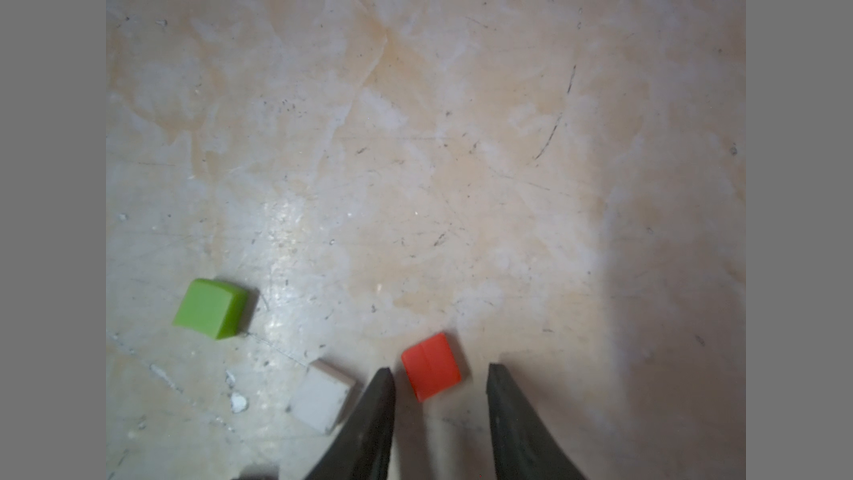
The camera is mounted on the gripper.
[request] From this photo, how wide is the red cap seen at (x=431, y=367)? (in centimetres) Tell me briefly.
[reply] Approximately 1.8 cm.
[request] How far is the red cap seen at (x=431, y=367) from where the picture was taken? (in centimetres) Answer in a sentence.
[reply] It's 9.5 cm away.
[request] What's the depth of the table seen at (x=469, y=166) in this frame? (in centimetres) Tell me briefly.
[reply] Approximately 11.6 cm.
